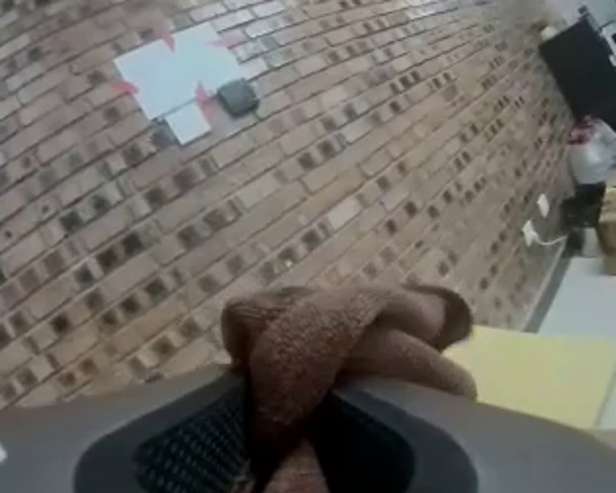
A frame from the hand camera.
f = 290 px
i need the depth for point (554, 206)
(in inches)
About 52.3 inches
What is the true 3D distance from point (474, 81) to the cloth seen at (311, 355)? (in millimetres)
About 1501 millimetres
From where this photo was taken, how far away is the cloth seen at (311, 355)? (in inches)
About 3.3 inches
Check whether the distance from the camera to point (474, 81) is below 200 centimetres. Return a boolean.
True
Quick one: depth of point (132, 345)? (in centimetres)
About 60.1 centimetres
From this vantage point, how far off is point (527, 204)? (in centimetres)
About 120.9 centimetres
